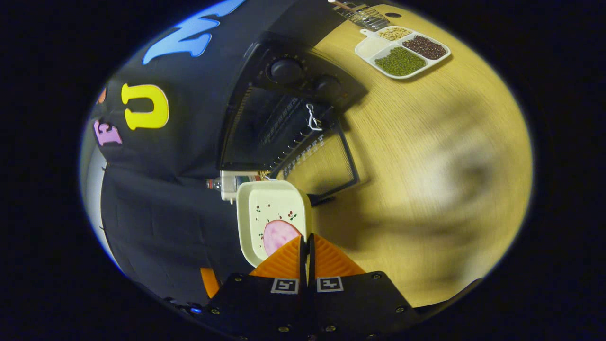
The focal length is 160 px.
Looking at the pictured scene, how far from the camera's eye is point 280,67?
12.5cm

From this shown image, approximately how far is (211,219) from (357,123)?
2.750ft

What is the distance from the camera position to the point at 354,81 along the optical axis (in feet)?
0.558

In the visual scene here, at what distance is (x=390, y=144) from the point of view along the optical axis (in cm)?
18.0

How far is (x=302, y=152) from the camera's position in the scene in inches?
11.24

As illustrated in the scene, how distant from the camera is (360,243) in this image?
0.212 meters

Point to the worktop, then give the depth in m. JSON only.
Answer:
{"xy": [426, 156], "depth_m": 0.138}

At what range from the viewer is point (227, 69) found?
32.1 cm

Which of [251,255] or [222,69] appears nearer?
[251,255]

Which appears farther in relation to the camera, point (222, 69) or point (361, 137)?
point (222, 69)

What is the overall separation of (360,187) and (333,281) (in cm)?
18.0

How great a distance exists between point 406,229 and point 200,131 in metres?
0.740

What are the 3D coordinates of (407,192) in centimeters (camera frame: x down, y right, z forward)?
(2.7, 13.0, 15.9)

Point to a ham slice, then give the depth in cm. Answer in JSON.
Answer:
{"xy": [278, 234], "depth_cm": 19.5}

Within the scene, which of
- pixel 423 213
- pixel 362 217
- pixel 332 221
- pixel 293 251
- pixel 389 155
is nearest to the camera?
pixel 293 251

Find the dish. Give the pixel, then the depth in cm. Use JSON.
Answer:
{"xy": [265, 209], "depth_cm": 22.4}

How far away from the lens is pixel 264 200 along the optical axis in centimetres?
22.9

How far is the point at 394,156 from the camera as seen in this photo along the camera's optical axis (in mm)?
176

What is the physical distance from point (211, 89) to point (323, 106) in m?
0.420

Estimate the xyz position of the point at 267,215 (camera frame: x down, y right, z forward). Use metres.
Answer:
(0.073, -0.058, 0.221)
